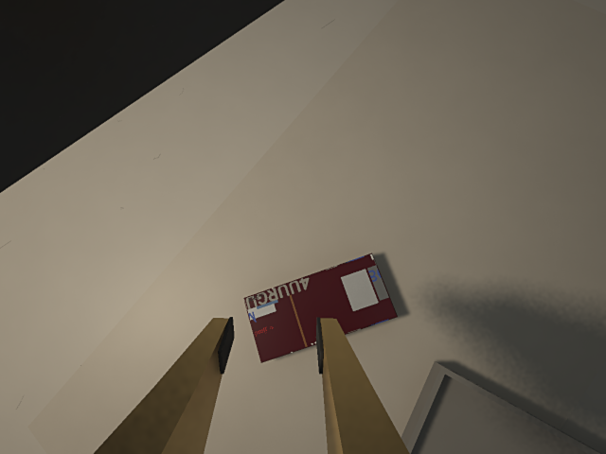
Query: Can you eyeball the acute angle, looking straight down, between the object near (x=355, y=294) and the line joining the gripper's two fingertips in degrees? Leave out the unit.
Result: 19
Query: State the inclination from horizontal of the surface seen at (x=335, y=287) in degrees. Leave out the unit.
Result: 0
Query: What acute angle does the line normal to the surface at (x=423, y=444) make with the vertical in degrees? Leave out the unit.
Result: 0
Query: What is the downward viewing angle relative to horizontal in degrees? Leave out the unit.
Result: 75
